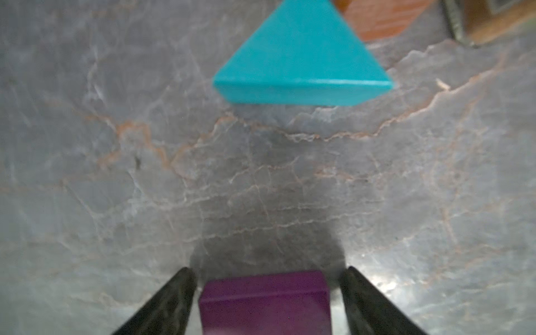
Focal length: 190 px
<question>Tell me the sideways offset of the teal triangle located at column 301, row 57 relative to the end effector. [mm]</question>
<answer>11 mm to the right</answer>
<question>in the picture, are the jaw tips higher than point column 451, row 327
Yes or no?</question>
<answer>yes</answer>
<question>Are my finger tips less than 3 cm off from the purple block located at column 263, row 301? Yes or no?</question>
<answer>yes</answer>
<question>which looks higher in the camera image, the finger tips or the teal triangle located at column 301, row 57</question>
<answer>the teal triangle located at column 301, row 57</answer>
